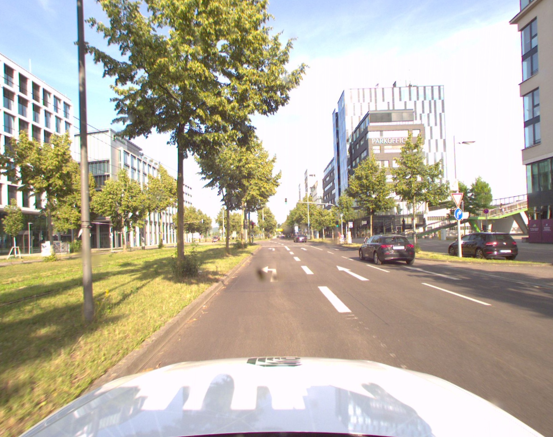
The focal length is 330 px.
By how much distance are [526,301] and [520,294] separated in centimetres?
94

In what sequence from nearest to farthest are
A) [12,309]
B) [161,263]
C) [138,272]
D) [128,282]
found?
[12,309] → [128,282] → [138,272] → [161,263]

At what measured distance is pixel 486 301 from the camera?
7.12 meters

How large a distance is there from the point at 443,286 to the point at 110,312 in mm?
8426

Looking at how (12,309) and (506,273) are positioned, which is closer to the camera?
(12,309)

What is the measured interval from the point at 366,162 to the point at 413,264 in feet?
53.7

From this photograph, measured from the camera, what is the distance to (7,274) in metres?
14.4

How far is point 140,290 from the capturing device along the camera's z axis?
807 centimetres

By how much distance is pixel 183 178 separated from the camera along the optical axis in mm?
10647

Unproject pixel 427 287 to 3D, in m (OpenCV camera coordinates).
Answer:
(4.15, 1.88, 9.04)

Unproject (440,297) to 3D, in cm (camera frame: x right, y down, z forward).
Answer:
(375, 181, 753)

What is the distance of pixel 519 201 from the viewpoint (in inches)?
2148

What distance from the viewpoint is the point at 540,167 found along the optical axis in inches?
1088

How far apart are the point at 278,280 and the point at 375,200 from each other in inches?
840

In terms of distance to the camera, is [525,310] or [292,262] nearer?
[525,310]

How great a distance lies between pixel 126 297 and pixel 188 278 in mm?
2750

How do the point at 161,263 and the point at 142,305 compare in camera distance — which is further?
the point at 161,263

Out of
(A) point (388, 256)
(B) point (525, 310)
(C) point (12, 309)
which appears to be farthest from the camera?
(A) point (388, 256)

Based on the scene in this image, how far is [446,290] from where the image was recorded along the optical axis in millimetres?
8515

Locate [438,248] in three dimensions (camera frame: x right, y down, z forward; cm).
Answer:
(1445, 266, 2956)

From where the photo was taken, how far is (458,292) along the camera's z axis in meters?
8.32

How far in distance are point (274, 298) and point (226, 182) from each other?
11.7m

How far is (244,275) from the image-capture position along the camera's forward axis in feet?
38.7
